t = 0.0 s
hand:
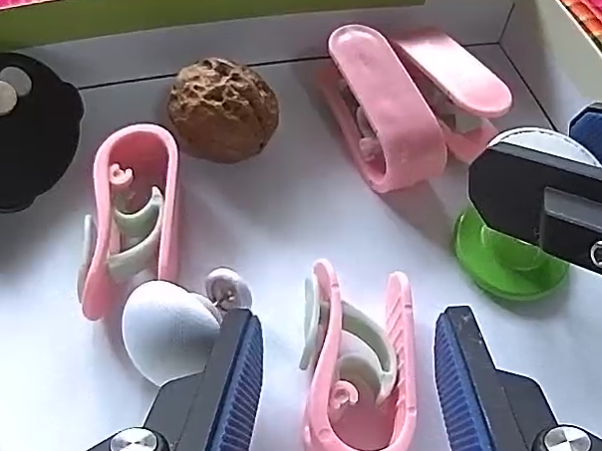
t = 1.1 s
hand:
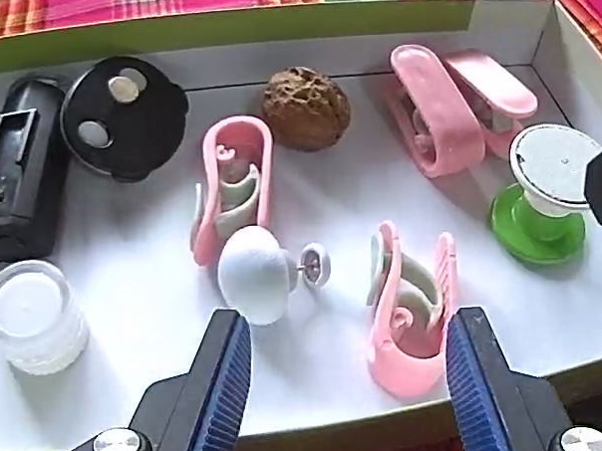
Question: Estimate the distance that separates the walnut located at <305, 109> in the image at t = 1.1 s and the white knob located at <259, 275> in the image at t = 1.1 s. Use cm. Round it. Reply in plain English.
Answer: Just about 6 centimeters.

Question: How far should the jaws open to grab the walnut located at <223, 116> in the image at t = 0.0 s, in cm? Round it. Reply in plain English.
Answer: About 3 centimeters.

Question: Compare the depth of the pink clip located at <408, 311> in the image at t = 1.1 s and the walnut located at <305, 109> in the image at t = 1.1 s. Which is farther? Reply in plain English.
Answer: My answer is the walnut.

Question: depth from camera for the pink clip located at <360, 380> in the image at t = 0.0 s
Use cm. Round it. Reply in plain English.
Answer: I'd estimate 12 centimeters.

